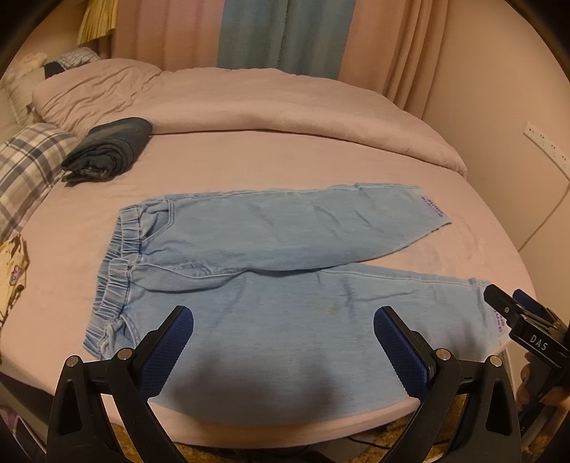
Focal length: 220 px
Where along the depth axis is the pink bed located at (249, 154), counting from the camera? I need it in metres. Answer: 0.486 metres
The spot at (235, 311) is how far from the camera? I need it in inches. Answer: 9.6 inches
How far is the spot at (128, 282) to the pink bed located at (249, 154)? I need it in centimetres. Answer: 38.9 centimetres
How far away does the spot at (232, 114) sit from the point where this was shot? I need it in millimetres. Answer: 531 millimetres
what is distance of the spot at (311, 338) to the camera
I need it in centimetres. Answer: 23.2 centimetres
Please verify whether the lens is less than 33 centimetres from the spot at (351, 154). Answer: no
